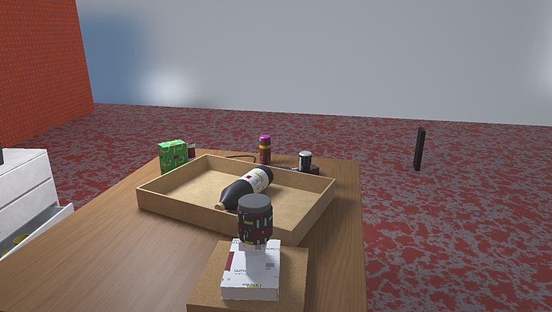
<question>I need to know which of the jar at column 254, row 219 and the can at column 305, row 162 is farther from the camera.</question>
<answer>can</answer>
<question>Camera-to-book at column 251, row 283 range? (Unit: m)</question>
<answer>0.79</answer>
<question>Depth to the box at column 172, row 155, please. (Unit: m)</question>
<answer>1.43</answer>
<question>I need to know: is the spot at pixel column 314, row 267 nearer the camera than the spot at pixel column 305, row 203 is?</question>
<answer>Yes</answer>
